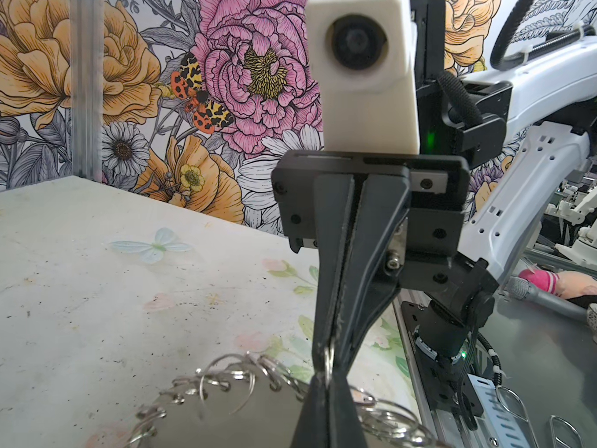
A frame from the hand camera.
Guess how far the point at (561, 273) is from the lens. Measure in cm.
About 66.8 centimetres.
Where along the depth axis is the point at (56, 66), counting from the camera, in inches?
About 25.1 inches.
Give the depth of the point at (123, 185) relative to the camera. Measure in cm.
About 77.3 centimetres.
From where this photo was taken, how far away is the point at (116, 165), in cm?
About 75.9 centimetres.
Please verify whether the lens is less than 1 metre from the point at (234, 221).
Yes.
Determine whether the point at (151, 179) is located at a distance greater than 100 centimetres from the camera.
No.
